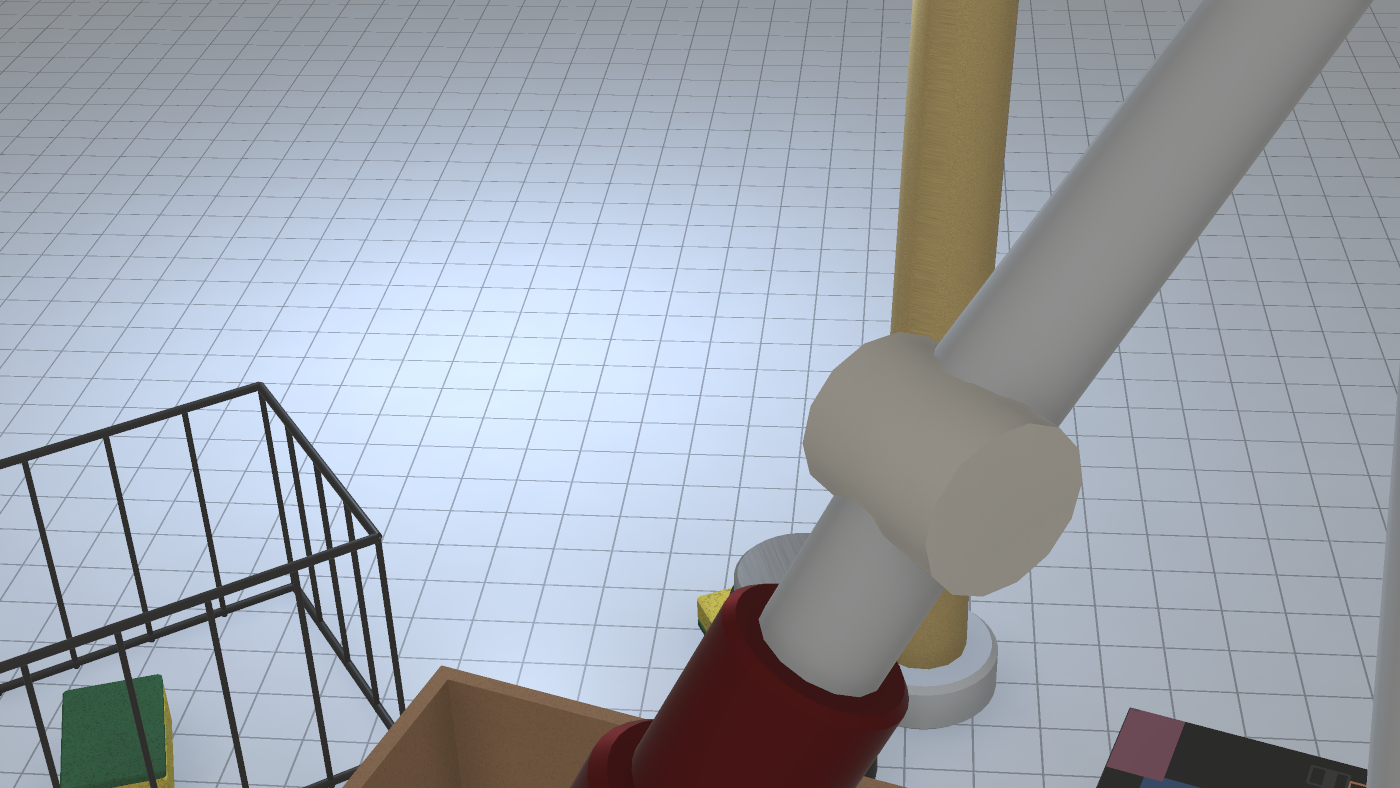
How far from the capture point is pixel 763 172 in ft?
6.305

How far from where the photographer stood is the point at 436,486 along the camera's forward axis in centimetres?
148.6

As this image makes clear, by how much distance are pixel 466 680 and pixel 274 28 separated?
53.18 inches

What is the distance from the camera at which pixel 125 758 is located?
1.185 m

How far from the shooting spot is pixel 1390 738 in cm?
86.9

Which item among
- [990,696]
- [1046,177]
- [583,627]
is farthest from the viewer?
[1046,177]

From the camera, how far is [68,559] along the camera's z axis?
1.422m

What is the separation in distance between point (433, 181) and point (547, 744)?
929mm

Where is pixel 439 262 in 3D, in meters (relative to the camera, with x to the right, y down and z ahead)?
(-0.233, -0.118, 1.786)

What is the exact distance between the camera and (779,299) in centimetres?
171.0

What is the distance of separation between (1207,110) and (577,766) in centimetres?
65.5

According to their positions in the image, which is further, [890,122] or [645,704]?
[890,122]

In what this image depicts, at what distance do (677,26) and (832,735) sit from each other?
1767 mm

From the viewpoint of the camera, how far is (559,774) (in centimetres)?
111.6

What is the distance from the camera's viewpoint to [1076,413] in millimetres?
1544

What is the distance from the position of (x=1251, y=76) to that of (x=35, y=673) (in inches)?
38.93

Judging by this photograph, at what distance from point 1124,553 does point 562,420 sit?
1.464 feet

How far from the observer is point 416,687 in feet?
4.237

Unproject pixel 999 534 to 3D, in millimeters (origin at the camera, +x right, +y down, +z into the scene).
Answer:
(80, 37, 531)

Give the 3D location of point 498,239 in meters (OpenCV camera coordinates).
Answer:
(-0.184, -0.141, 1.820)

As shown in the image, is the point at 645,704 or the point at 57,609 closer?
the point at 645,704

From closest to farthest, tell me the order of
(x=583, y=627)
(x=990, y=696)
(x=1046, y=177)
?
1. (x=990, y=696)
2. (x=583, y=627)
3. (x=1046, y=177)

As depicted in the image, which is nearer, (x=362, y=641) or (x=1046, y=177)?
(x=362, y=641)
